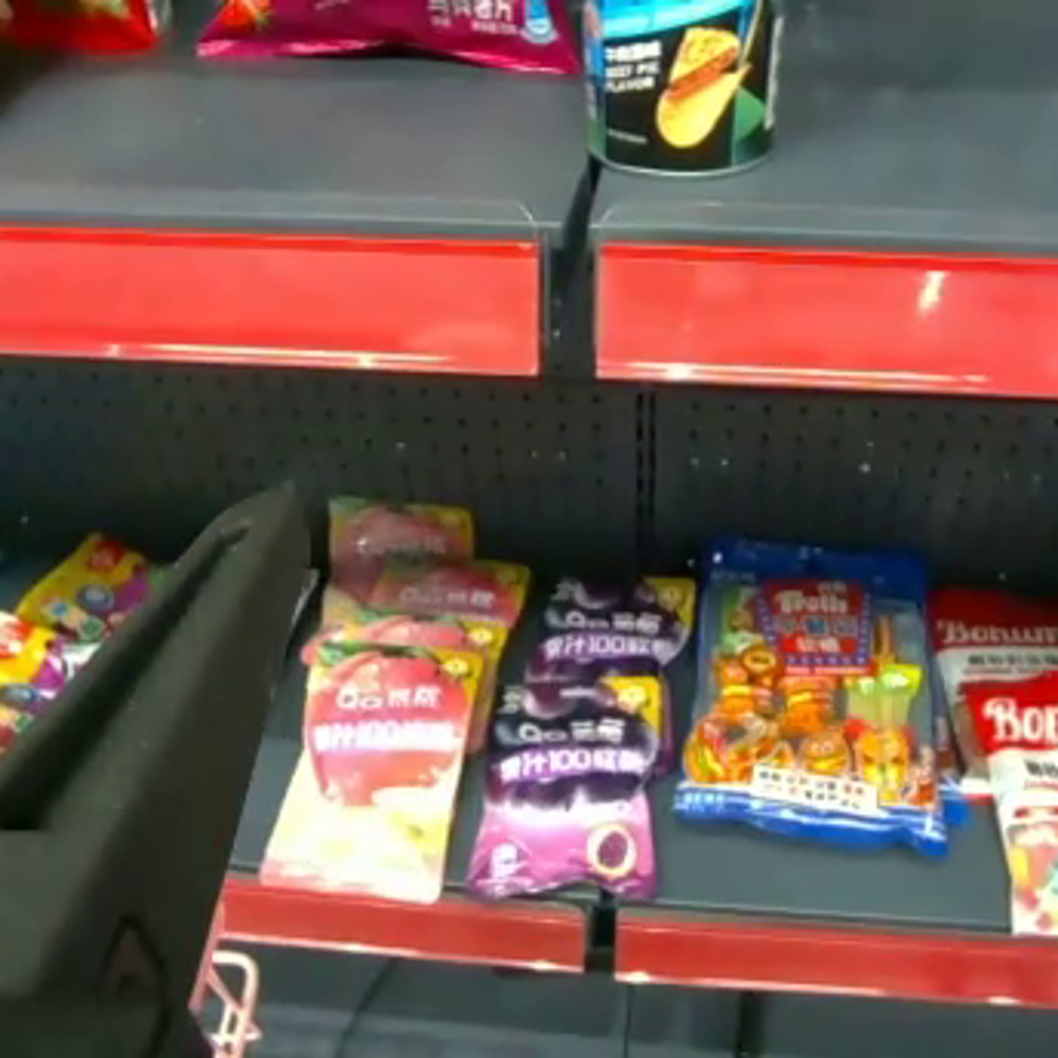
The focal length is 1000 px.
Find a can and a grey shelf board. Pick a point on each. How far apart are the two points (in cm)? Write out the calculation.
Can: pixel (675, 50), depth ≈ 30.5 cm
Grey shelf board: pixel (1050, 127), depth ≈ 35.2 cm
Offset in the image plane ≈ 13.5 cm
Depth offset = 35.2 - 30.5 = 4.7 cm
Straight-line distance = √(offset in the image plane² + depth offset²) = √(13.5² + 4.7²) = 14.3 cm
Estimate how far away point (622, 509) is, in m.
0.750
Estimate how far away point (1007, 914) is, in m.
0.572
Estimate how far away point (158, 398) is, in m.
0.714
